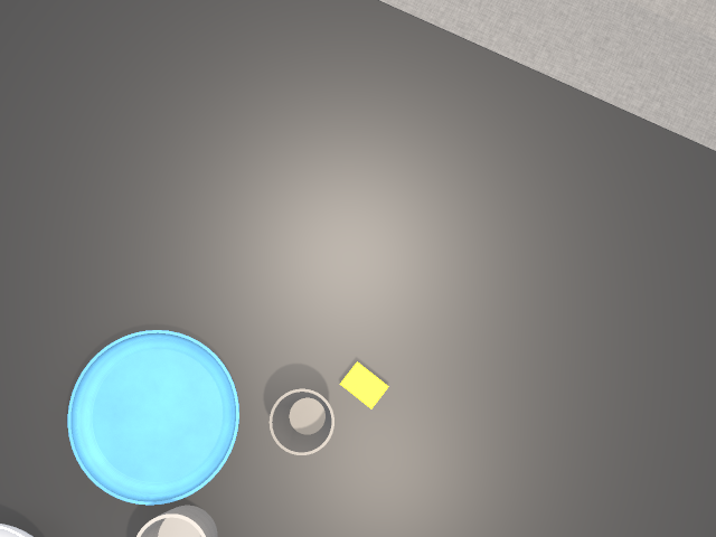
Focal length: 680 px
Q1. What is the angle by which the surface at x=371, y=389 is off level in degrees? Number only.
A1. 0

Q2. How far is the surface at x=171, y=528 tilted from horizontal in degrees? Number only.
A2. 0

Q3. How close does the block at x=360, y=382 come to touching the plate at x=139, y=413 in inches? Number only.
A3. 5

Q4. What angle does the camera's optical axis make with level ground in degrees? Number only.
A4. 82

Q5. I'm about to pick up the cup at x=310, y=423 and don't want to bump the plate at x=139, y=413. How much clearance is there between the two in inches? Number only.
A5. 2

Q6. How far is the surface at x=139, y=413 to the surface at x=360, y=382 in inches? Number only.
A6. 10

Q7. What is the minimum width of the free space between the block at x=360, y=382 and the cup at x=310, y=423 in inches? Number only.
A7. 1

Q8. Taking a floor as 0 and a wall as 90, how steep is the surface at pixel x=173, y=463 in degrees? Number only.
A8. 0

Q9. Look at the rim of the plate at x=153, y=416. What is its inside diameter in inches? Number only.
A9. 7

